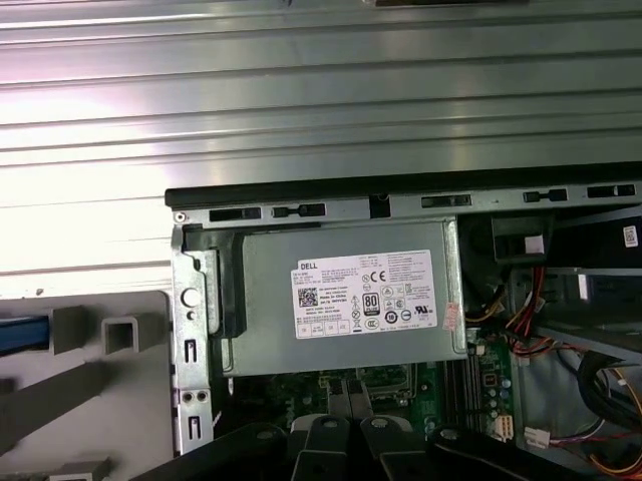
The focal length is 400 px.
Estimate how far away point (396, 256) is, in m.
0.217
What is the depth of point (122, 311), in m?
0.363
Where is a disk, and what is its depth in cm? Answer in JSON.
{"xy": [20, 334], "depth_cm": 29.3}
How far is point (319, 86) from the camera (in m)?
0.382
